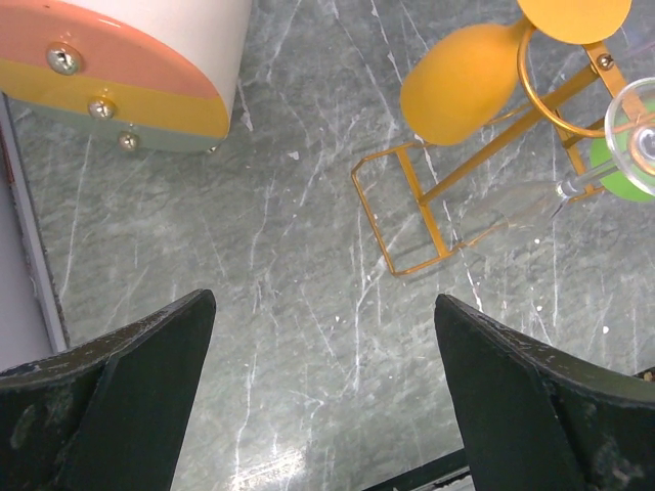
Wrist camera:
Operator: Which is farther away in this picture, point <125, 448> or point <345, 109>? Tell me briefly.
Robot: Point <345, 109> is farther.
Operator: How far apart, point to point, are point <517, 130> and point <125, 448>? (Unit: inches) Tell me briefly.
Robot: About 12.4 in, straight-line.
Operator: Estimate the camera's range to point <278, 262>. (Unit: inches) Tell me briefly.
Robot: Maybe 20.2 in.
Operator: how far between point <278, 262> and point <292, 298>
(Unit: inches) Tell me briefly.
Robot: Straight line: 1.9 in.
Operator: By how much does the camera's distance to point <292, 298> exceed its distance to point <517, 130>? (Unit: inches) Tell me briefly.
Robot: Around 8.2 in deeper.
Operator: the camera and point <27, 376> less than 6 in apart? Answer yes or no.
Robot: Yes
